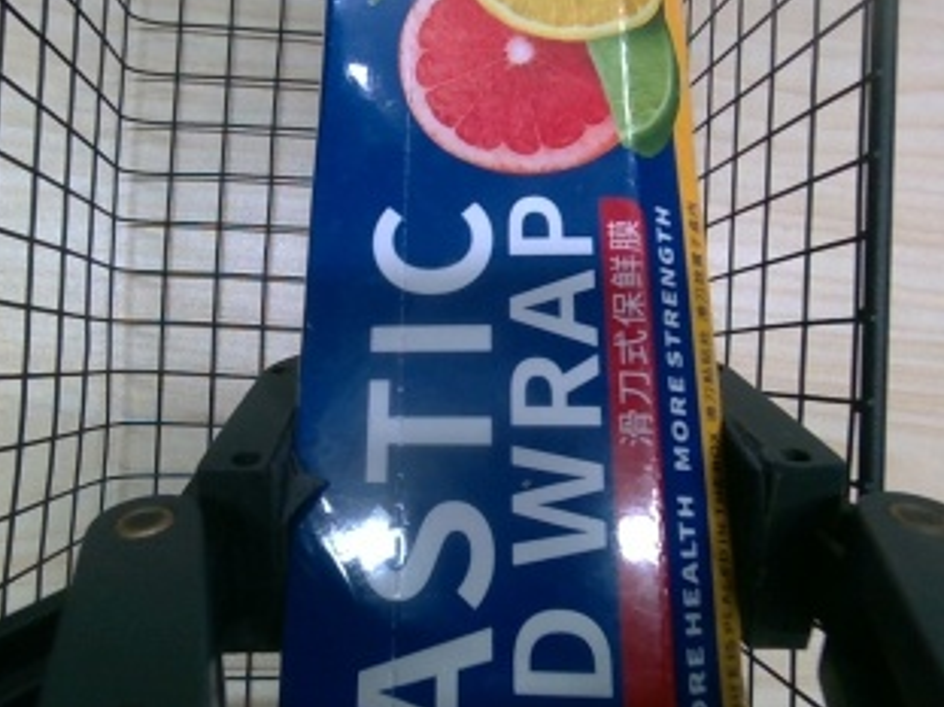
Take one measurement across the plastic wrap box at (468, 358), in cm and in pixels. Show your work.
True size ≈ 4.7 cm
Opposite edges: (302, 358), (711, 358)
Apparent size = 711 - 302 = 409 px
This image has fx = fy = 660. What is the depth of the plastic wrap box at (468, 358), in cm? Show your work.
Depth = focal length * true size / apparent size = 660 * 4.7 / 409 = 7.6 cm
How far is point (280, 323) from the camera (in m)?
0.17
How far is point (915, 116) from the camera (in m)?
0.19
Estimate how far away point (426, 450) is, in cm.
7.3
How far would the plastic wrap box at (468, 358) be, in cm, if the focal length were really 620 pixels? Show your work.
Depth = focal length * true size / apparent size = 620 * 4.7 / 409 = 7.1 cm
